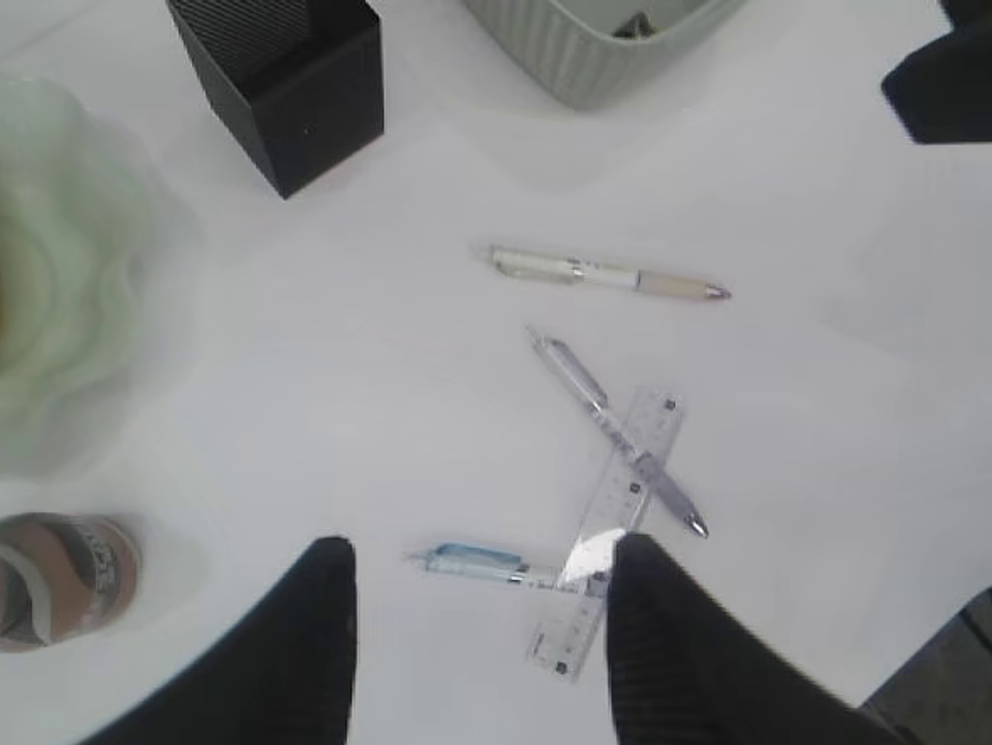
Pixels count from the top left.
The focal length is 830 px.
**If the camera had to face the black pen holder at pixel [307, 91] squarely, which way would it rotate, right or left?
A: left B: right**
A

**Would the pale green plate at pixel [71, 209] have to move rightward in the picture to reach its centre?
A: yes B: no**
A

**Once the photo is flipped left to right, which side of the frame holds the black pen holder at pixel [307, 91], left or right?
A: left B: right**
B

